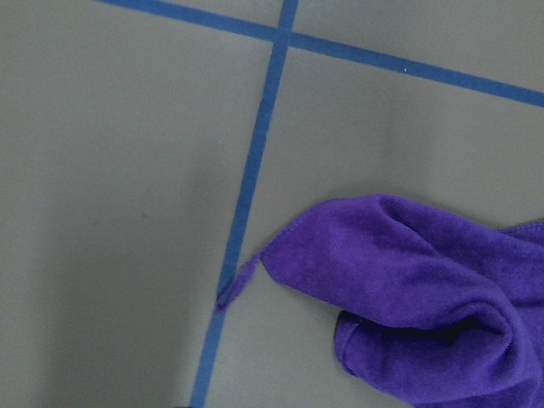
measured depth of the spot at x=144, y=202:
26.1 centimetres.
the spot at x=431, y=253 depth estimate:
26.0 centimetres.
the spot at x=240, y=286 range from camera:
26.3 centimetres.
the spot at x=2, y=91 distance from lens:
25.5 centimetres.
the spot at x=341, y=269 distance from the spot at x=144, y=202:
13.5 centimetres.
true distance the spot at x=517, y=351 to the spot at x=240, y=286:
16.3 centimetres.
